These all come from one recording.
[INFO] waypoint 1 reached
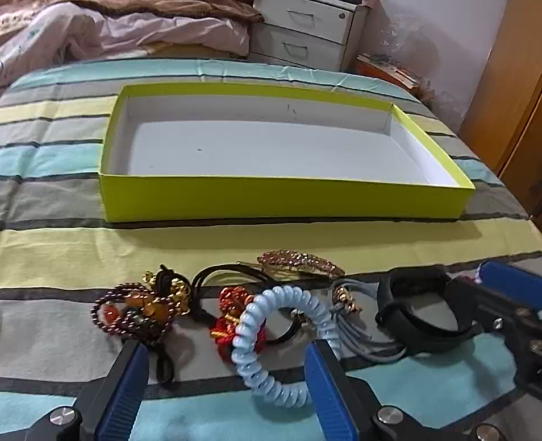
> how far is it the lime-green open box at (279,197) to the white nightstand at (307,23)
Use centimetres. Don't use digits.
one hundred twenty-two centimetres
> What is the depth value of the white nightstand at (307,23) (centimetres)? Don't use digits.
one hundred eighteen centimetres
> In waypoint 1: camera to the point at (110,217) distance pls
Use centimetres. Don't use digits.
nineteen centimetres
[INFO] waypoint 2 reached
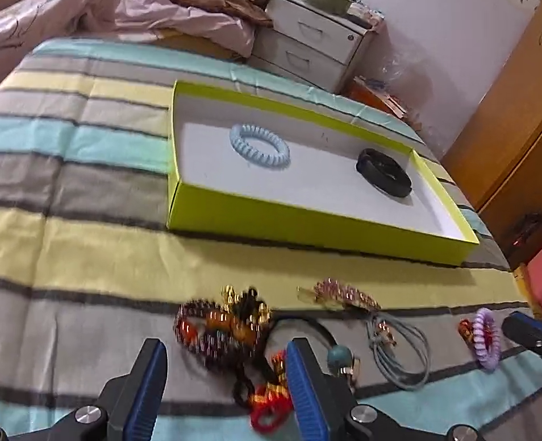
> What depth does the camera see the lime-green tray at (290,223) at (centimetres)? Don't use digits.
twenty-one centimetres
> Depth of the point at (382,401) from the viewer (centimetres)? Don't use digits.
seventeen centimetres
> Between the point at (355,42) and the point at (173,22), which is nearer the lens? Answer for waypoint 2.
the point at (173,22)
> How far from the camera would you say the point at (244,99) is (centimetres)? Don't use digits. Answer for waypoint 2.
thirty-one centimetres
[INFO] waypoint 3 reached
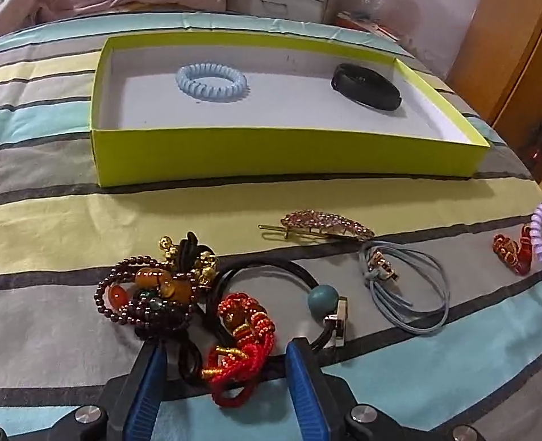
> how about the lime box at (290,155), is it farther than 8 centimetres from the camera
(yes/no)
yes
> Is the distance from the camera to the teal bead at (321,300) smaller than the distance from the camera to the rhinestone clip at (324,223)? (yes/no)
yes
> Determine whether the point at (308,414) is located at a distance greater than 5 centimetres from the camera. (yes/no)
yes
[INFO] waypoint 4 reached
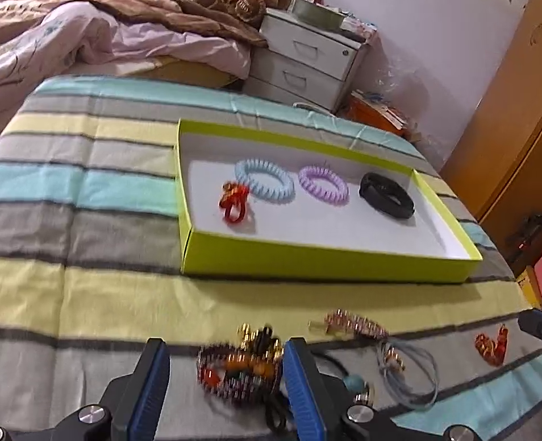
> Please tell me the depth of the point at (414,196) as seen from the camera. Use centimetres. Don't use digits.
thirty-nine centimetres
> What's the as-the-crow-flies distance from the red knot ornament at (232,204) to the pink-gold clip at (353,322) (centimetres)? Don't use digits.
twelve centimetres
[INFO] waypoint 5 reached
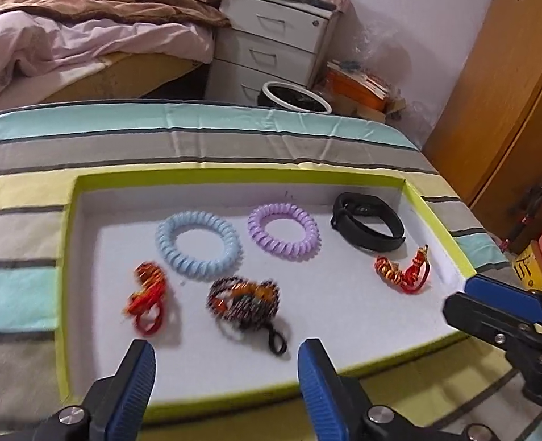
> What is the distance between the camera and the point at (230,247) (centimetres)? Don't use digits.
twenty-two centimetres
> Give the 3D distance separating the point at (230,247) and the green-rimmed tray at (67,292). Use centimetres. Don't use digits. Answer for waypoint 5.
ten centimetres
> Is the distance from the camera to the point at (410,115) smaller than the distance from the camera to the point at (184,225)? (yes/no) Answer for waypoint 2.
no
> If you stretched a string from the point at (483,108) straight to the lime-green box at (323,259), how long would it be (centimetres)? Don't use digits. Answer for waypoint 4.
one hundred sixty-three centimetres
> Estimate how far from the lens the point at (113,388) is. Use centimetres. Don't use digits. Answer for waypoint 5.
eight centimetres
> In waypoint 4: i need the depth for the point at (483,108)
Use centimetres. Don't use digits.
one hundred thirty-eight centimetres
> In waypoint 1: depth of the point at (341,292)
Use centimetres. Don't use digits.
seventeen centimetres
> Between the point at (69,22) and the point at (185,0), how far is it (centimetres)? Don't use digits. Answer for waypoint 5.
fifty-four centimetres
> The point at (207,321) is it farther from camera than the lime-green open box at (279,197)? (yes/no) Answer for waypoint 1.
no
